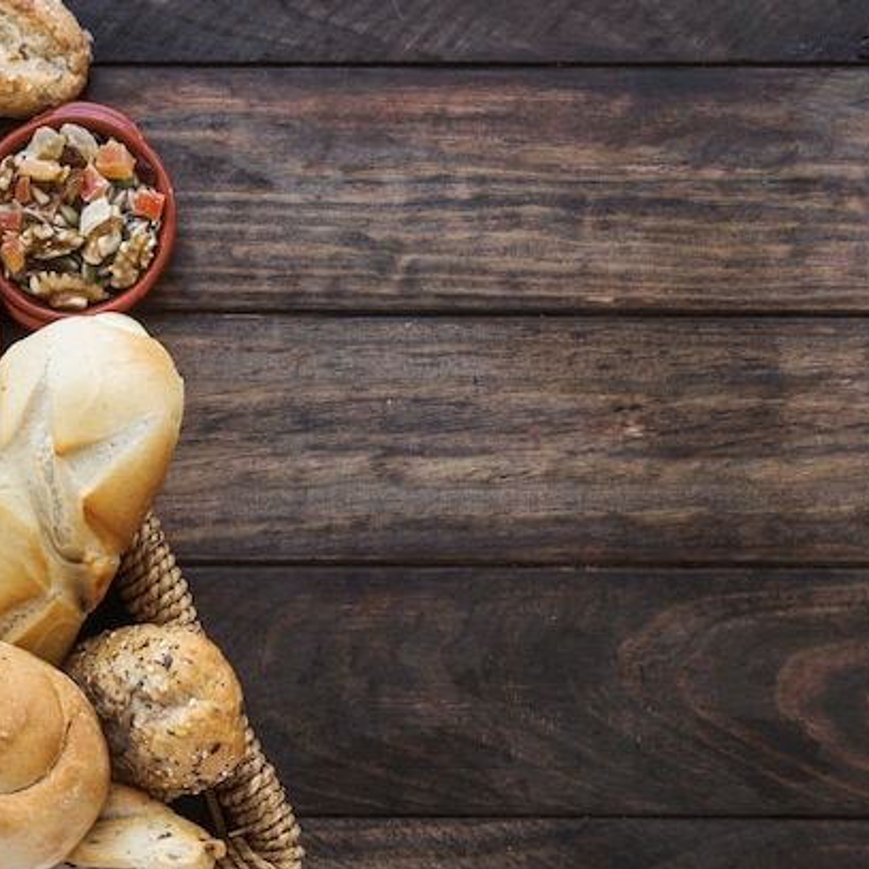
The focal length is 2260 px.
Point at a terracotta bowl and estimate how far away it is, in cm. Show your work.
Location: (22, 139)
Edges: (13, 319), (120, 114)
Size in pixels = sqrt((120 - 13)^2 + (319 - 114)^2) = 231 px
True size ≈ 12.3 cm
Distance = focal length * true size / size in pixels = 2260 * 12.3 / 231 = 120.3 cm
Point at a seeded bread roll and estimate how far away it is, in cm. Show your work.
Location: (163, 705)
Edges: (105, 633), (223, 780)
Size in pixels = sqrt((223 - 105)^2 + (780 - 633)^2) = 189 px
True size ≈ 8.3 cm
Distance = focal length * true size / size in pixels = 2260 * 8.3 / 189 = 99.2 cm
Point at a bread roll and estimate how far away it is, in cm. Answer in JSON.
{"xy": [26, 490], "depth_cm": 101.2}
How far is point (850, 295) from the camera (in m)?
1.255
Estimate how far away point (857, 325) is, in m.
1.255
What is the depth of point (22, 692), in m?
0.966
